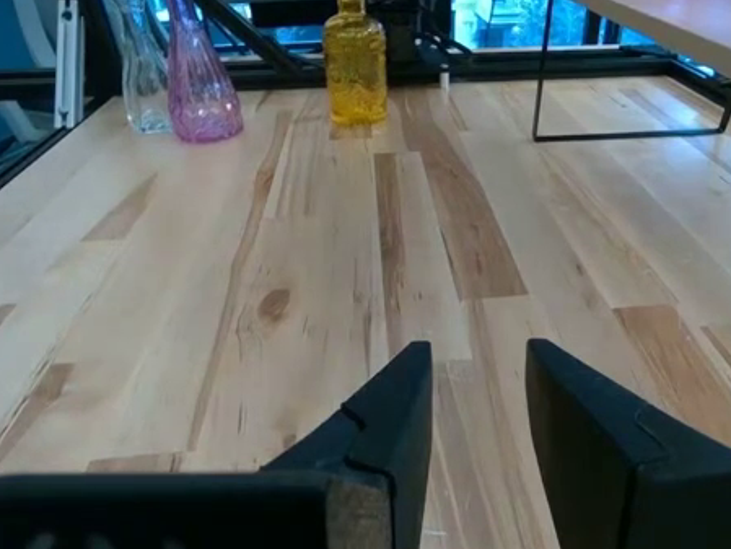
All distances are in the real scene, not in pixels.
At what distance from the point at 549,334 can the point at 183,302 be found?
0.716ft

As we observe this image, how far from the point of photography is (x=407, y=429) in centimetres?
6.9

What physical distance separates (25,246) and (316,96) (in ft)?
1.226

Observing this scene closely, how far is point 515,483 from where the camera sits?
8.43 inches

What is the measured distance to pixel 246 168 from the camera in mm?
493

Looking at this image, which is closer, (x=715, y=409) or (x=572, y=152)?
(x=715, y=409)

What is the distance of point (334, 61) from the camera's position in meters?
0.542

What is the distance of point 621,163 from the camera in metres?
0.459

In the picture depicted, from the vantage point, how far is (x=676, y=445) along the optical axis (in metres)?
0.060

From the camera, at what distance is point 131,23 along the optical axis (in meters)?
0.565

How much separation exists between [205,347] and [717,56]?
11.57 inches

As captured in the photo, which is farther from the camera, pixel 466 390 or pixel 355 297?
pixel 355 297

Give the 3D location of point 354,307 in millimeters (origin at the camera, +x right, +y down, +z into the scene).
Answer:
(-6, 19, 320)

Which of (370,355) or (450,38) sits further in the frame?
(450,38)

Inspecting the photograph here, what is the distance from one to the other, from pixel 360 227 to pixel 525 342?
0.532ft

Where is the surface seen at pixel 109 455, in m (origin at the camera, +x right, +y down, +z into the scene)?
(-0.111, 0.080, 0.247)

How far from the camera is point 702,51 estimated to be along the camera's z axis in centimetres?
23.3

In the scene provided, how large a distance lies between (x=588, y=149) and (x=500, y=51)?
0.960 ft

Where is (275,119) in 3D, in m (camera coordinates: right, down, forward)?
(-0.097, -0.172, 0.602)

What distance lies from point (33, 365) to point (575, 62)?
2.241 ft

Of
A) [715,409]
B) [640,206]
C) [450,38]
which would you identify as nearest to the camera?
[715,409]

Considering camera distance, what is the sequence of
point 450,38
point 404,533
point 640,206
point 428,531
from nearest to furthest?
point 404,533 → point 428,531 → point 640,206 → point 450,38

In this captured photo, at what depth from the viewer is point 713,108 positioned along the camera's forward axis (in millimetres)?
561
